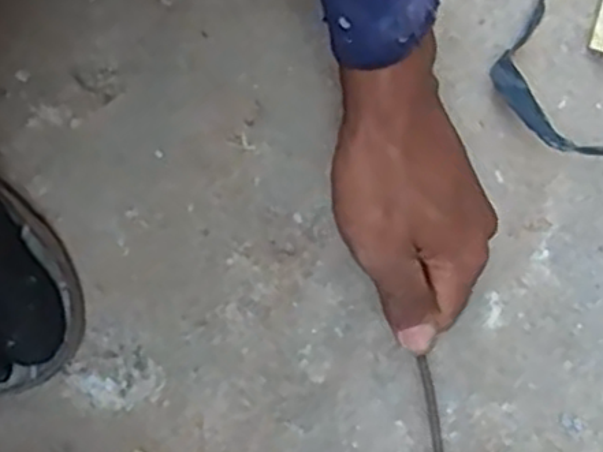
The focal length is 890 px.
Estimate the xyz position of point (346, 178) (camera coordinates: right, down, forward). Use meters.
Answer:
(0.021, -0.022, 0.402)

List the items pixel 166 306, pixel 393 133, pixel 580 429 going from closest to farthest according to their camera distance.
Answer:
pixel 393 133 < pixel 580 429 < pixel 166 306

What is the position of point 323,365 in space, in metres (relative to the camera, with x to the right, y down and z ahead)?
(0.012, 0.075, 0.480)

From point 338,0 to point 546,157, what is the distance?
0.606 ft

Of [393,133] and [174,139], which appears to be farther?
[174,139]

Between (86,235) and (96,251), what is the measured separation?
0.011 metres

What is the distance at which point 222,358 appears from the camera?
48.9 cm

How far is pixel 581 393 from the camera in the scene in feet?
1.506

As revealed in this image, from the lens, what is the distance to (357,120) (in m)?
0.393

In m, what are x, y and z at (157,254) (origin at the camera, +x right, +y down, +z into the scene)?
(-0.078, 0.016, 0.510)

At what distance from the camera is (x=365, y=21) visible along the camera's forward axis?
364 millimetres

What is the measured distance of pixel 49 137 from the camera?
21.05 inches

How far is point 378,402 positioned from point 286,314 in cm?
6.9

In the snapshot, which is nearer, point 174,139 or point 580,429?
point 580,429

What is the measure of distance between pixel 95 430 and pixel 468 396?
7.81 inches

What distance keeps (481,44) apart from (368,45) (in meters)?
0.171

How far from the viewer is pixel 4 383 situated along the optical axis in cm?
48.0

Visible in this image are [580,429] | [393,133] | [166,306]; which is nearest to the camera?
[393,133]

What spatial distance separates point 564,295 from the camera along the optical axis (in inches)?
18.66

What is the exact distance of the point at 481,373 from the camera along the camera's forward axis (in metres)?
0.468

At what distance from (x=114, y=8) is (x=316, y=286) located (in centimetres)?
21.4

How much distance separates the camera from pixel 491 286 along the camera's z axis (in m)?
0.479

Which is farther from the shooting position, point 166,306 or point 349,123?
point 166,306
